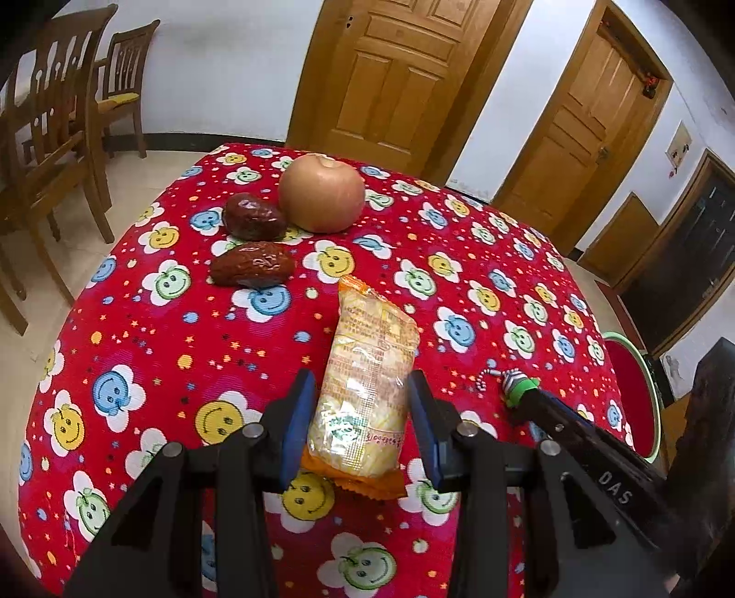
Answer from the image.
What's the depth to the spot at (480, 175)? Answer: 1514 millimetres
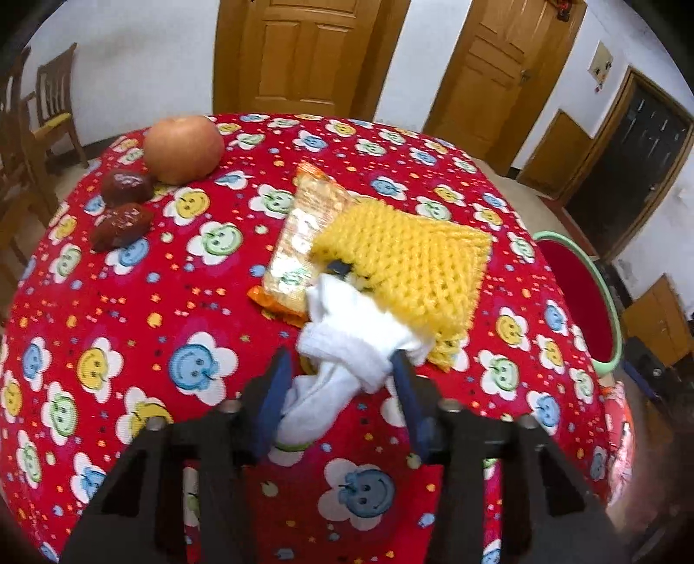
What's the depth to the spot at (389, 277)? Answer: 116 millimetres
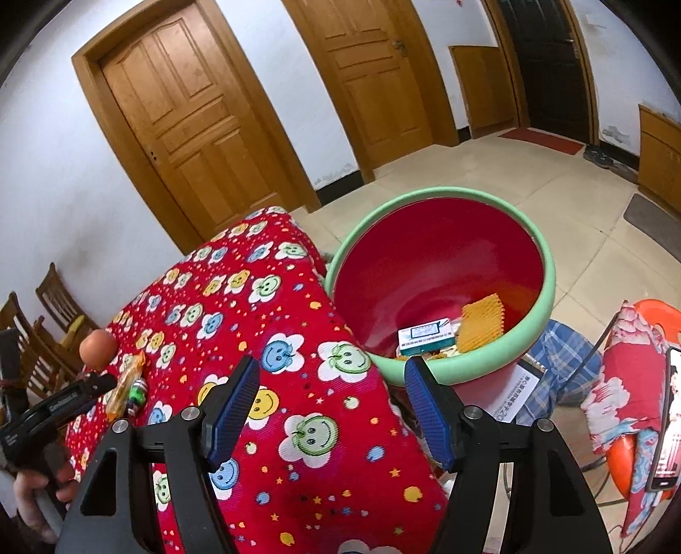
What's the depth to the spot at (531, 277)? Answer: 219 millimetres
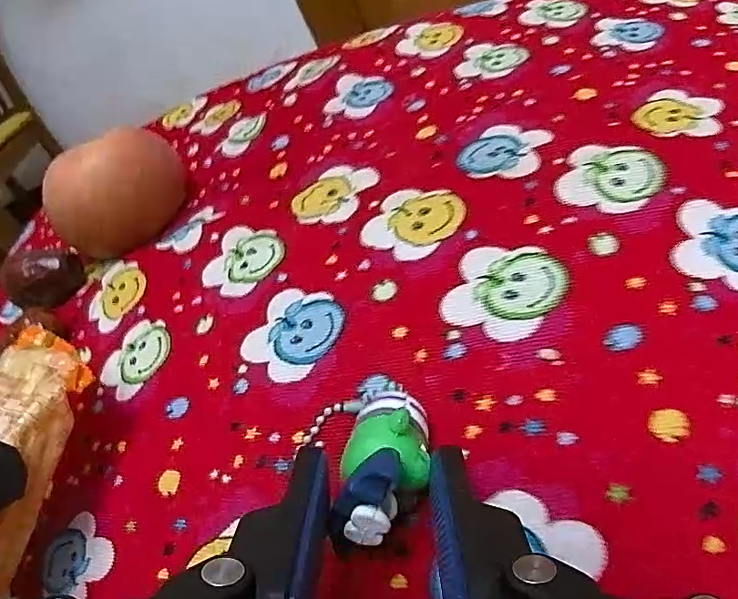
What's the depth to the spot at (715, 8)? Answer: 236 millimetres
